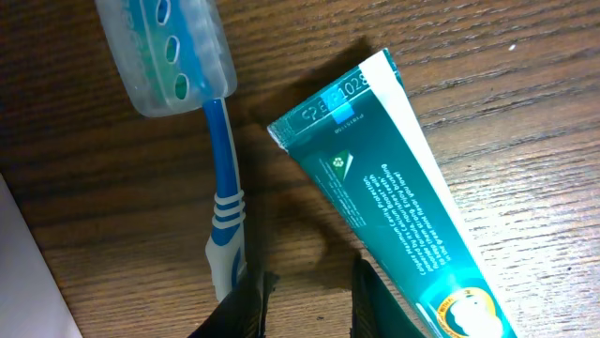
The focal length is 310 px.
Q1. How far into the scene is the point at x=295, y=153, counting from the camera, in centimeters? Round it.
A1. Relative to the camera, the point at x=295, y=153 sits at a depth of 8 cm.

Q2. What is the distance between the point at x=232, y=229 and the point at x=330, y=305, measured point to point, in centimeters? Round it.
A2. The point at x=330, y=305 lies at a distance from the point at x=232, y=229 of about 4 cm.

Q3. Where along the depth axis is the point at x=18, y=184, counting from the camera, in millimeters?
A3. The depth of the point at x=18, y=184 is 97 mm.

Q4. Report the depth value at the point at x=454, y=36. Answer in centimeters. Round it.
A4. From the viewpoint of this photo, the point at x=454, y=36 is 8 cm away.

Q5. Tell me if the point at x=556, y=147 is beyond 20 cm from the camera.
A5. No

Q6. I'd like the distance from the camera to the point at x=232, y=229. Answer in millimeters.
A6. The point at x=232, y=229 lies at roughly 85 mm from the camera.

